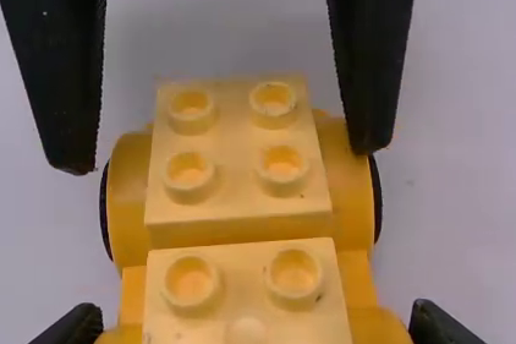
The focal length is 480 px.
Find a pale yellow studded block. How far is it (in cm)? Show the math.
Location: (237, 172)
Endpoints: (149, 167), (321, 154)
Size in pixels = √((321 - 149)² + (167 - 154)²) = 172 px
True size ≈ 3.2 cm
Distance from the camera = focal length × true size / size in pixels = 480 × 3.2 / 172 = 8.9 cm
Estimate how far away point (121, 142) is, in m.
0.107
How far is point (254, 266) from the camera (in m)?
0.078
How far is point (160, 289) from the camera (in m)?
0.074
